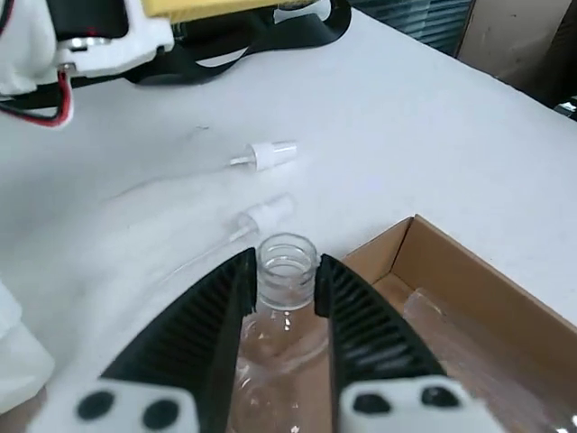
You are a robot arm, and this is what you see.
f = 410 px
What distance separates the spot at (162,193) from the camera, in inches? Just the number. 12.5
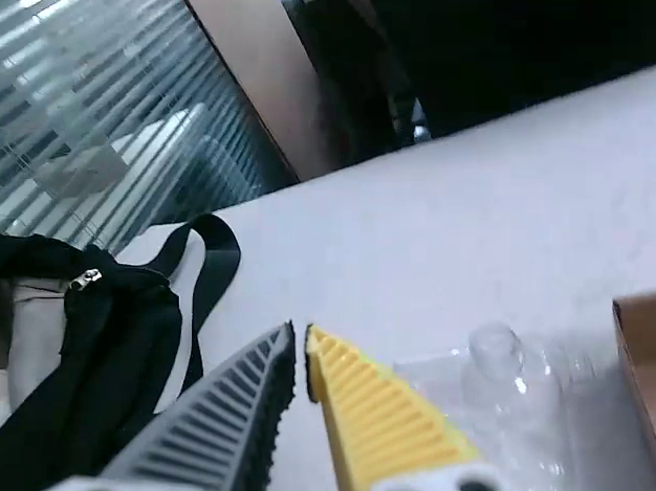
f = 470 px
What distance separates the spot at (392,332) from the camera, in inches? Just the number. 13.7
